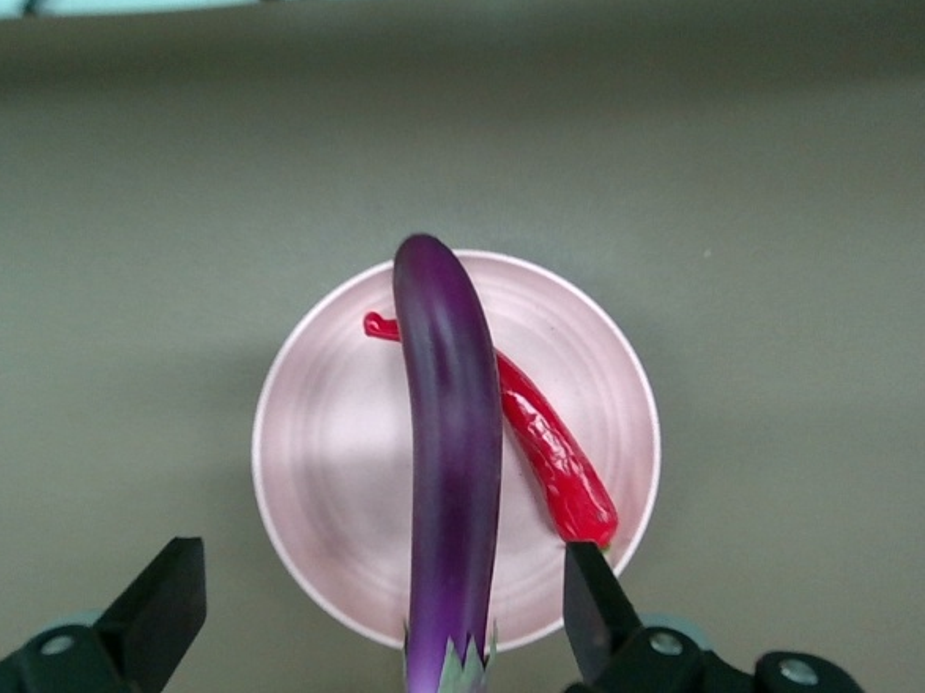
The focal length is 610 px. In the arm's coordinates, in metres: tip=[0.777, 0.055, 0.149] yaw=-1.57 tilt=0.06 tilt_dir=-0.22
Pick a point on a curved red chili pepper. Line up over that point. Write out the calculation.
Curved red chili pepper: at (583, 512)
Going straight down, the gripper lands at: (402, 433)
Offset right in the picture: about 0.086 m
Offset up in the picture: about -0.034 m
Picture right, in the arm's axes = (cos(yaw), sin(yaw)) = (cos(-1.57), sin(-1.57)) = (0.001, -1.000)
Picture up, in the arm's axes = (-sin(yaw), cos(yaw)) = (1.000, 0.001)
Move = offset right * picture right + offset up * picture up = 0.086 * (0.001, -1.000) + (-0.034) * (1.000, 0.001) = (-0.034, -0.086) m
Target = tip + move = (0.777, 0.055) + (-0.034, -0.086) = (0.743, -0.031) m
Distance to move = sqrt((-0.034)^2 + (-0.086)^2) = 0.092 m
Lined up before moving (within 0.02 m)? 0.092 >= 0.02, so no
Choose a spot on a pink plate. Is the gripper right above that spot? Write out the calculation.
Pink plate: at (331, 432)
Going straight down, the gripper lands at: (402, 433)
Offset right in the picture: about -0.036 m
Offset up in the picture: about 0.002 m
Picture right, in the arm's axes = (cos(yaw), sin(yaw)) = (cos(-1.57), sin(-1.57)) = (0.001, -1.000)
Picture up, in the arm's axes = (-sin(yaw), cos(yaw)) = (1.000, 0.001)
Move = offset right * picture right + offset up * picture up = -0.036 * (0.001, -1.000) + 0.002 * (1.000, 0.001) = (0.002, 0.036) m
Target = tip + move = (0.777, 0.055) + (0.002, 0.036) = (0.779, 0.091) m
Distance to move = sqrt(0.002^2 + 0.036^2) = 0.036 m
Lined up (within 0.02 m)? 0.036 >= 0.02, so no
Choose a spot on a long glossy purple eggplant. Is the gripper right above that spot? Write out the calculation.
Long glossy purple eggplant: at (443, 323)
Going straight down, the gripper lands at: (402, 433)
Offset right in the picture: about 0.020 m
Offset up in the picture: about 0.058 m
Picture right, in the arm's axes = (cos(yaw), sin(yaw)) = (cos(-1.57), sin(-1.57)) = (0.001, -1.000)
Picture up, in the arm's axes = (-sin(yaw), cos(yaw)) = (1.000, 0.001)
Move = offset right * picture right + offset up * picture up = 0.020 * (0.001, -1.000) + 0.058 * (1.000, 0.001) = (0.058, -0.020) m
Target = tip + move = (0.777, 0.055) + (0.058, -0.020) = (0.835, 0.035) m
Distance to move = sqrt(0.058^2 + (-0.020)^2) = 0.061 m
Lined up (within 0.02 m)? 0.061 >= 0.02, so no
